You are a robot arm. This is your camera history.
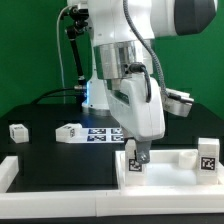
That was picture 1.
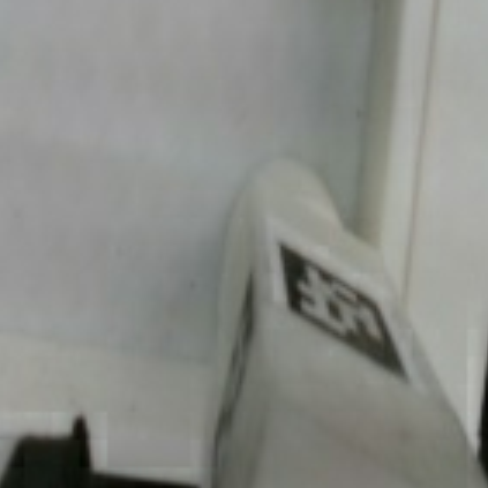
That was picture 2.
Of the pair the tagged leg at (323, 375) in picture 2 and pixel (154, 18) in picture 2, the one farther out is pixel (154, 18) in picture 2.
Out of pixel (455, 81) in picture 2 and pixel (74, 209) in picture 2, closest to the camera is pixel (455, 81) in picture 2.
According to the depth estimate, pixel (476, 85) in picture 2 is 11.7 centimetres from the camera.
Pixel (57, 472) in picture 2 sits 7.9 centimetres from the camera.
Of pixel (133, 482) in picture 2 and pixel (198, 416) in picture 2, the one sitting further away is pixel (133, 482) in picture 2.
